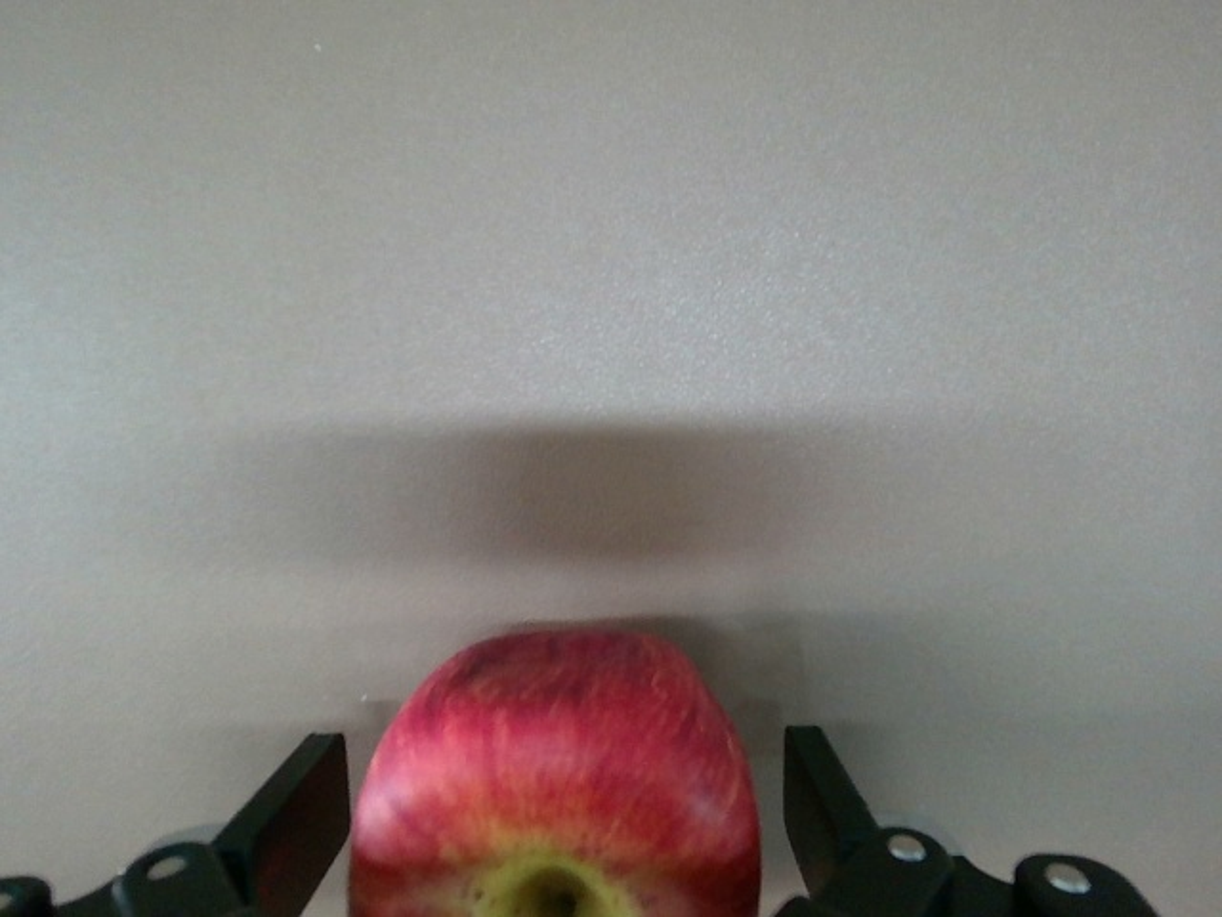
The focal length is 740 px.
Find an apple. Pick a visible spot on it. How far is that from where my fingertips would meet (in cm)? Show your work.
Where the fingertips would meet: at (570, 746), depth ≈ 16.4 cm
Apple: at (562, 774), depth ≈ 10.1 cm
Ahead = object depth − fingertip depth = 10.1 − 16.4 = -6.3 cm
Right of the fingertips ≈ 0.3 cm
Down from the fingertips ≈ -2.0 cm
Total distance = √(ahead² + right² + down²) = √((-6.3)² + 0.3² + (-2.0)²) = 6.6 cm
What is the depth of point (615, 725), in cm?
10.5
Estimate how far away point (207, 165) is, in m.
0.152
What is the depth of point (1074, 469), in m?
0.150
